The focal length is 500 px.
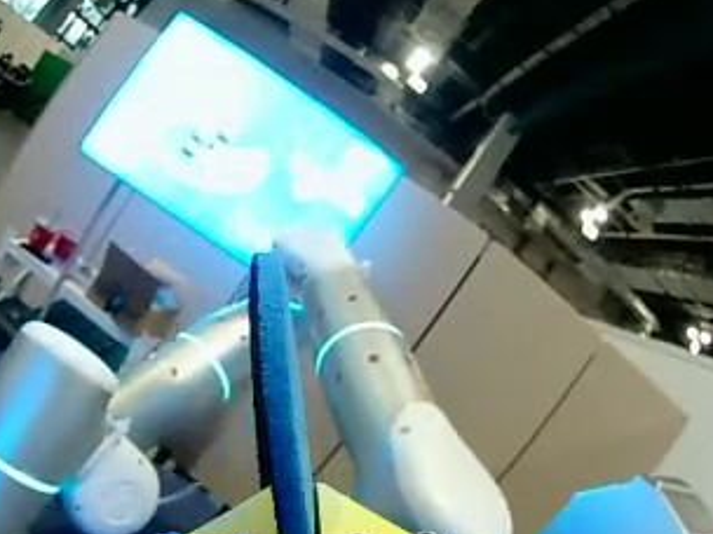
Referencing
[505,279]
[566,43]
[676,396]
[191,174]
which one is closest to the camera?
[191,174]

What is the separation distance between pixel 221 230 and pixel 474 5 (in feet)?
15.481

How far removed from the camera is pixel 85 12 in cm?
626.9

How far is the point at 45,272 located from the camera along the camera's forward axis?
1.701 meters

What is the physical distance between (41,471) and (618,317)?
27.388ft

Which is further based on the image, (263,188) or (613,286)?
(613,286)

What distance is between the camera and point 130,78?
157.3 cm

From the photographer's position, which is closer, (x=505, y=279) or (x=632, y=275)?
(x=505, y=279)

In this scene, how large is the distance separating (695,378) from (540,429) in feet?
4.105

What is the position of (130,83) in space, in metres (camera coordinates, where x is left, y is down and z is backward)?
(0.800, -0.682, -1.577)

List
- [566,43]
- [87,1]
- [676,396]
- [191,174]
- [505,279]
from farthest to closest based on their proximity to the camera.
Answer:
[87,1] → [566,43] → [676,396] → [505,279] → [191,174]

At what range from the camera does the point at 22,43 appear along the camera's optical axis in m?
5.471

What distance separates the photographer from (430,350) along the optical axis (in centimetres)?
220.3

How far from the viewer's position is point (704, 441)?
2067 mm

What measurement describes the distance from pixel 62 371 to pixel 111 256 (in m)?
1.567

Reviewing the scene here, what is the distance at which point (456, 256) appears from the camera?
2.193 metres

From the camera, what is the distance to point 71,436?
12.22 inches

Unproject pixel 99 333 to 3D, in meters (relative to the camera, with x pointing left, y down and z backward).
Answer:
(1.077, 0.274, -1.878)

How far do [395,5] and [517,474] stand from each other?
231.38 inches

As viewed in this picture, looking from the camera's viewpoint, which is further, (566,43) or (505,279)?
(566,43)

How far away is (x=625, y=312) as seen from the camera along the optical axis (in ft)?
23.852

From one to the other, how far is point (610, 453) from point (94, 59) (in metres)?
3.494

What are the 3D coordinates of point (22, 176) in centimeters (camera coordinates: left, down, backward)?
(185.0, -54.1, -229.4)
